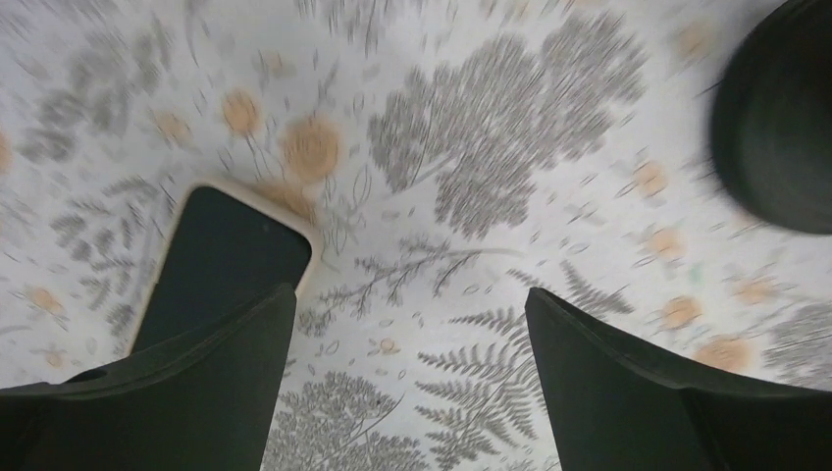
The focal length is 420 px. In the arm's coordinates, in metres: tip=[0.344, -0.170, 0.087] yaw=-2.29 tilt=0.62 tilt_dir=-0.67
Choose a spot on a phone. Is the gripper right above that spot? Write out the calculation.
Phone: pixel (243, 247)
Going straight down, the gripper lands at: (419, 240)
Gap right in the picture ~ -0.091 m
Gap up in the picture ~ -0.002 m
Picture right, in the arm's axes = (cos(yaw), sin(yaw)) = (cos(-2.29), sin(-2.29)) = (-0.659, -0.752)
Picture up, in the arm's axes = (-sin(yaw), cos(yaw)) = (0.752, -0.659)
Move = gap right * picture right + gap up * picture up = -0.091 * (-0.659, -0.752) + (-0.002) * (0.752, -0.659) = (0.058, 0.070) m
New position = tip + move = (0.344, -0.170) + (0.058, 0.070) = (0.402, -0.100) m
Distance to move = sqrt(0.058**2 + 0.070**2) = 0.091 m
Lined up (within 0.02 m)? 0.091 >= 0.02, so no
